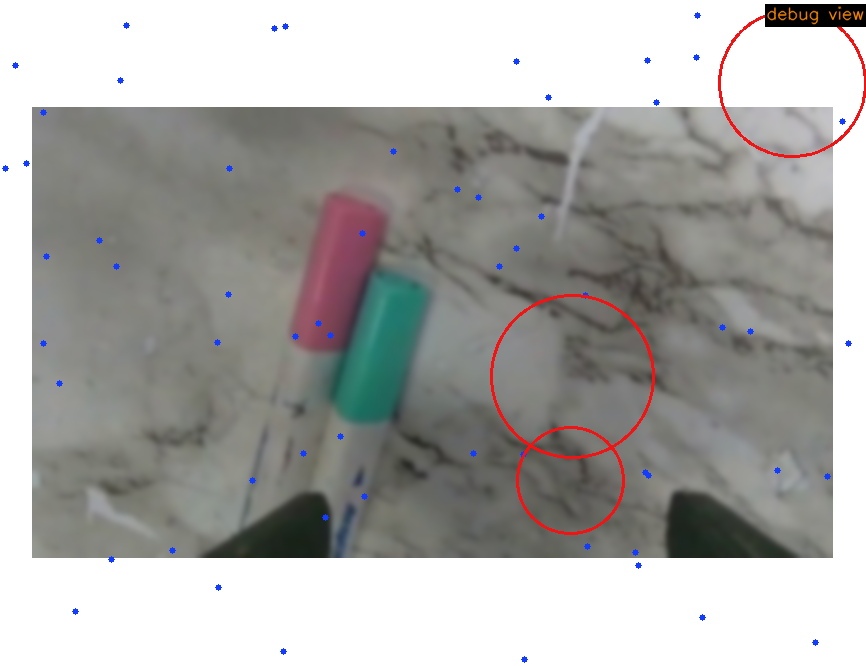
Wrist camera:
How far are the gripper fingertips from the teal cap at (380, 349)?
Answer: around 1.6 inches
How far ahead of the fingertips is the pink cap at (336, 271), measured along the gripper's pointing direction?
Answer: around 1.5 inches
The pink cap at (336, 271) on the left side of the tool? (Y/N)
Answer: Y
